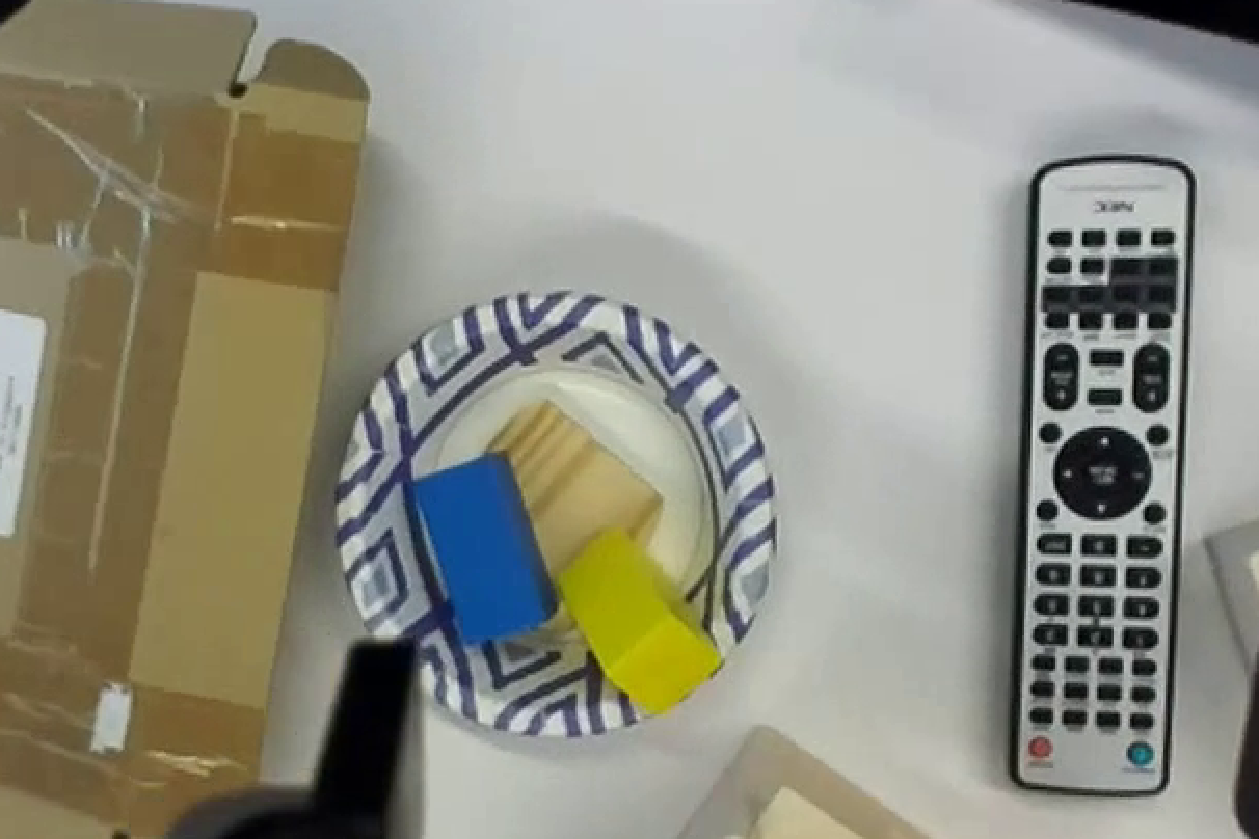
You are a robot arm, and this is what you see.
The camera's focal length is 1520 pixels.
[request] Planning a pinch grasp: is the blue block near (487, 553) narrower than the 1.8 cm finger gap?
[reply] no
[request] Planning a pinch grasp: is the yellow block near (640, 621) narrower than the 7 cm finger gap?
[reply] yes
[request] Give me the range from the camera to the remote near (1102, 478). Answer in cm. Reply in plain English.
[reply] Looking through the camera, the remote near (1102, 478) is about 49.0 cm away.
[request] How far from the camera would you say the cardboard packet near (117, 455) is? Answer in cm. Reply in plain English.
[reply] The z-distance from the camera to the cardboard packet near (117, 455) is 49.3 cm.
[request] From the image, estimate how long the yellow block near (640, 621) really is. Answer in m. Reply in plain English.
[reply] Taking its longest dimension, the yellow block near (640, 621) measures about 0.063 m.
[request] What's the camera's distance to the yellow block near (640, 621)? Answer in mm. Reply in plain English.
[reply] The range from the camera to the yellow block near (640, 621) is 483 mm.
